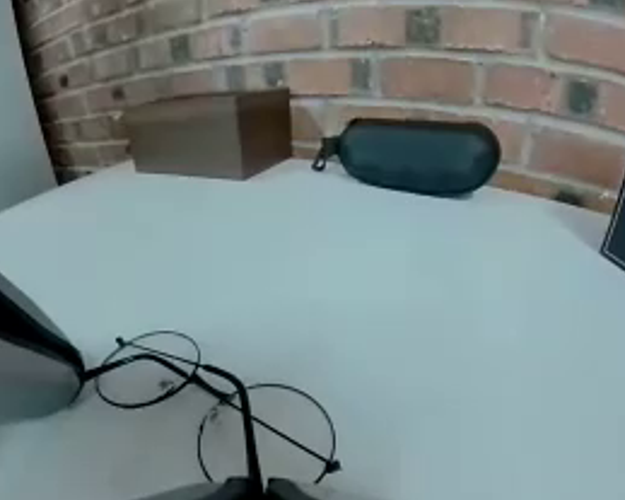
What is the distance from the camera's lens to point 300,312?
21.2 centimetres

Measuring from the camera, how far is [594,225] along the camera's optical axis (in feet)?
1.07

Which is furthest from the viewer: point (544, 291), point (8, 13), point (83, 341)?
point (8, 13)

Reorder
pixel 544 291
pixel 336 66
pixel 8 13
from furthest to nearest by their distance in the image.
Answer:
pixel 8 13 > pixel 336 66 > pixel 544 291

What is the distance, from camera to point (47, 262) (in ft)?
0.91

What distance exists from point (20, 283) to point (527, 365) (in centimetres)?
36.4

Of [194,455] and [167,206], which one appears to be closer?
[194,455]

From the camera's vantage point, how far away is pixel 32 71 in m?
0.70

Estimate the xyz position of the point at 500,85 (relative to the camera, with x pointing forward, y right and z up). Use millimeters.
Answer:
(377, 207, 181)

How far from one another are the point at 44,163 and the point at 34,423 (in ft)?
2.51

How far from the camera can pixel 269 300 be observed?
0.728 ft

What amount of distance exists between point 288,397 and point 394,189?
285 mm

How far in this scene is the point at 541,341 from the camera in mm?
187

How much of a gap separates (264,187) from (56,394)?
12.78 inches

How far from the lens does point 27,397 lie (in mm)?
103

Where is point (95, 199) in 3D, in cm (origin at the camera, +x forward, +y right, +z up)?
(41.6, -27.3, 7.1)

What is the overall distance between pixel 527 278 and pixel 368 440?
0.574 ft

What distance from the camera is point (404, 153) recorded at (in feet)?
1.18

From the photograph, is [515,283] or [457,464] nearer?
[457,464]

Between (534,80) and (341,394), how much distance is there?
390 mm

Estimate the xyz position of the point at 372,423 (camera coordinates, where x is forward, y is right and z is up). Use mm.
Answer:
(145, 27, -73)

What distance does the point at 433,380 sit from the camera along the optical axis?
16.6cm
